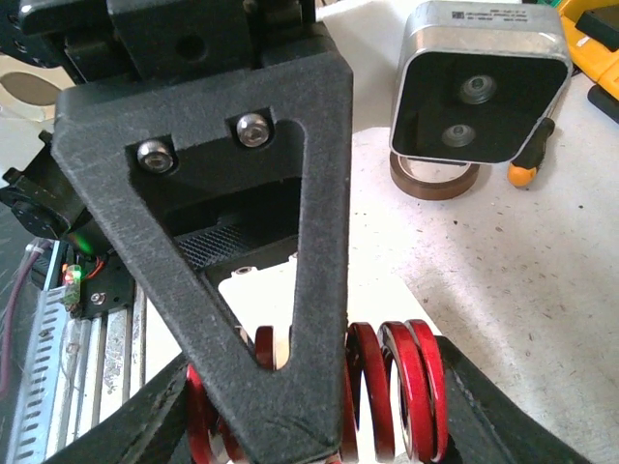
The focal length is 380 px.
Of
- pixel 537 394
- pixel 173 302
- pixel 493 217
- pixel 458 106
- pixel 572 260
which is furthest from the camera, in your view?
pixel 493 217

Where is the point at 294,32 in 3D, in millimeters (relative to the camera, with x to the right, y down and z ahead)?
(-3, -49, 93)

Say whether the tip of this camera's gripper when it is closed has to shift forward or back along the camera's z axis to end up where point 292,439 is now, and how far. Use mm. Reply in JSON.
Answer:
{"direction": "back", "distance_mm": 32}

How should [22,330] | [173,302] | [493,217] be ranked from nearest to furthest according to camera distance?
[173,302] → [493,217] → [22,330]

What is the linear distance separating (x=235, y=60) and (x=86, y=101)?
1.35 inches

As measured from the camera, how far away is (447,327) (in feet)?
1.096

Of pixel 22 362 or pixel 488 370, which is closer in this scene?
pixel 488 370

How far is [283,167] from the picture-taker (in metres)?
0.093

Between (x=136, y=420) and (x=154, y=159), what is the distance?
0.051m

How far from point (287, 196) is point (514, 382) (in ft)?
0.938

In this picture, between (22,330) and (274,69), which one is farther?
(22,330)

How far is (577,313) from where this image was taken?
31.9 centimetres

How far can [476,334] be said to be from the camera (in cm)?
32.6

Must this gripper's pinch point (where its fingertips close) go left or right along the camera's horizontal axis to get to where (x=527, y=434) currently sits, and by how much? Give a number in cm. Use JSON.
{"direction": "right", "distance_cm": 3.3}

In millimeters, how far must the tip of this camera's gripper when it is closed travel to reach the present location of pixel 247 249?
41

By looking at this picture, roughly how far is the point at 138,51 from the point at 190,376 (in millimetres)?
69

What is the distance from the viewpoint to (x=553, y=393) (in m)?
0.292

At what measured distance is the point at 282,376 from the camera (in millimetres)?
67

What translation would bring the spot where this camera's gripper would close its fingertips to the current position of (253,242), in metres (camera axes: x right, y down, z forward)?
(-0.018, -0.029, 0.023)

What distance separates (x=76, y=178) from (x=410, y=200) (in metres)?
0.375

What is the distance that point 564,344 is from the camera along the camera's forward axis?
0.309 meters

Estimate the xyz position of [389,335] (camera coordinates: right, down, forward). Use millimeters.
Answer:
(19, 25, 87)

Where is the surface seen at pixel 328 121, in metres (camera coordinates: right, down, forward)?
(0.005, -0.024, 0.082)

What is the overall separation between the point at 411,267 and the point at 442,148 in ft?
0.838

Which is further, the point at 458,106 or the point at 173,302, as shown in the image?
the point at 458,106

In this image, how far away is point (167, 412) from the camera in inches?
2.43

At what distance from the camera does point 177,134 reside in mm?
82
